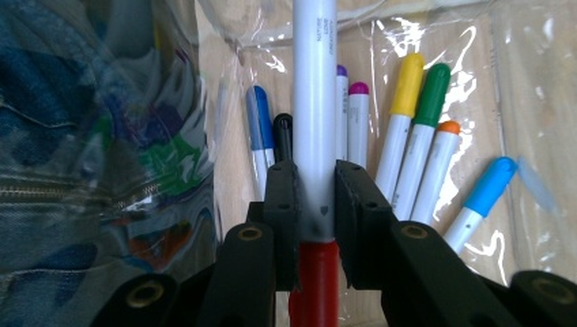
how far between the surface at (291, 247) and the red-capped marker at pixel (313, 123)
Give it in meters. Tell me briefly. 0.050 meters or so.
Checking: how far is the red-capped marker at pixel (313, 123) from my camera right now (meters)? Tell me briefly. 0.113 meters or so.
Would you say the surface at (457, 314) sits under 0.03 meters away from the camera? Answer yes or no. no
